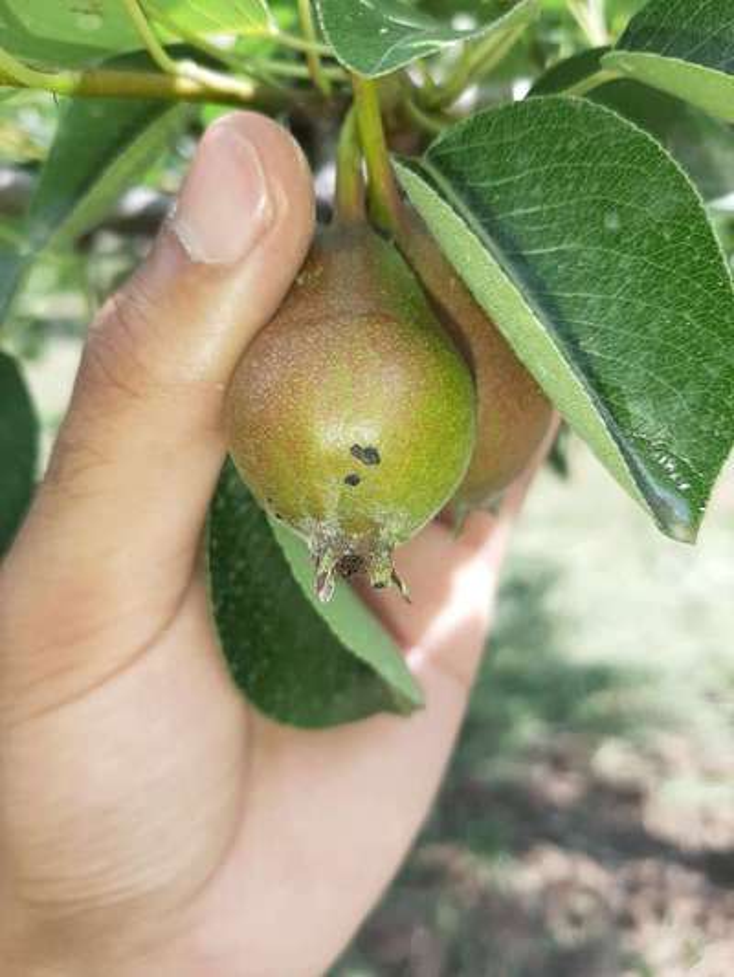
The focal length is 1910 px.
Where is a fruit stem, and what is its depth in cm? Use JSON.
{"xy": [377, 156], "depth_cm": 26.1}
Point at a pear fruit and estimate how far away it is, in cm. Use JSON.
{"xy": [351, 409], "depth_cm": 23.9}
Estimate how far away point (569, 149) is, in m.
0.232
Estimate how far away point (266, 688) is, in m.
0.333
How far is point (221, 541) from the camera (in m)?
0.322
